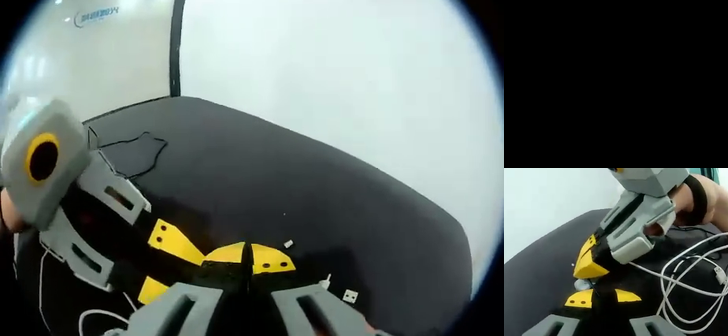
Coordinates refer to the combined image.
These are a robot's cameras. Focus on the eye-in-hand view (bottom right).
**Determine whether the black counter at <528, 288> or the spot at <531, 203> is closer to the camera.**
the black counter at <528, 288>

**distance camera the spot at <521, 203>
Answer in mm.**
220 millimeters

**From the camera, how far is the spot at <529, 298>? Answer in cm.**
11.2 centimeters

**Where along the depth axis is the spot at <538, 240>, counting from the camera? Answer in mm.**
304 millimeters

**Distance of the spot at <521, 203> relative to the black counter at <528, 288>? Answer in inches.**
11.2 inches

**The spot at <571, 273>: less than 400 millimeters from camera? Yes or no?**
yes

